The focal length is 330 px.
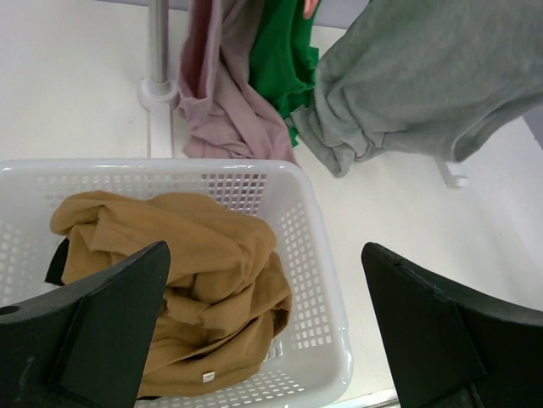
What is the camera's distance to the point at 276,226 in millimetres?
449

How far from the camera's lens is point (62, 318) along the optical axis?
71 millimetres

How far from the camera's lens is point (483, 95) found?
14.80 inches

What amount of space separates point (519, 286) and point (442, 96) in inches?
14.35

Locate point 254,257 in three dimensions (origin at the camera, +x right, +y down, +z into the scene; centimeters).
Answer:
(-1.8, 4.9, 32.3)

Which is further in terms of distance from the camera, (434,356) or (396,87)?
(396,87)

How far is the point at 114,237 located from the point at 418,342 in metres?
0.277

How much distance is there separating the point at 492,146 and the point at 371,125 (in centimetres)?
37.1

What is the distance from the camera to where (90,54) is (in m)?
0.534

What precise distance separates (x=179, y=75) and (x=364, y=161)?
1.132 feet

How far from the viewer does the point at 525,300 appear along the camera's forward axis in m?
0.536

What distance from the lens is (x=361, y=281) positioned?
47.8cm

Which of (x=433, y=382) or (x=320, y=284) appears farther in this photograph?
(x=320, y=284)

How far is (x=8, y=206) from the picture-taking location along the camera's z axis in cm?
33.1

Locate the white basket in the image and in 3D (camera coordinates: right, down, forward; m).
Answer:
(339,340), at (0.067, 0.132, 0.327)

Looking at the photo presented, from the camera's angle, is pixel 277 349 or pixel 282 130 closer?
pixel 277 349

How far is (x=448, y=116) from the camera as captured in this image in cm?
41.9

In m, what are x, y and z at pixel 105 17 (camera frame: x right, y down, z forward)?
(-0.295, -0.334, 0.577)
